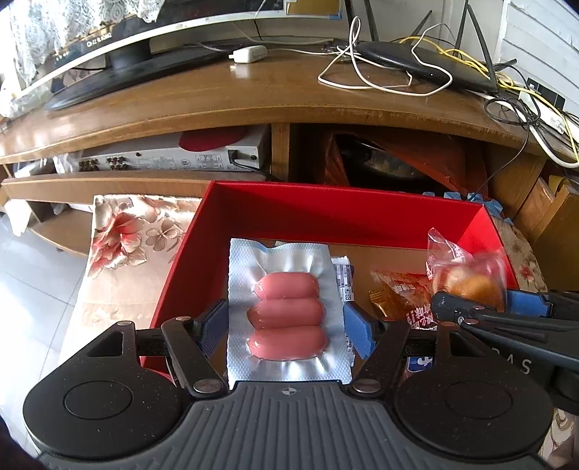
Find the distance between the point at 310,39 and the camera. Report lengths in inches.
About 19 in from the camera.

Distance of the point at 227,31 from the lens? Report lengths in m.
0.49 m or so.

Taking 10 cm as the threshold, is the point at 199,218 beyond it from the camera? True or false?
True

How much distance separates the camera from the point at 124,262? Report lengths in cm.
About 27 cm.

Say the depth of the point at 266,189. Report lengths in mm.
The camera is 248 mm from the point at 266,189.

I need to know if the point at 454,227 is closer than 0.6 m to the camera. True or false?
True

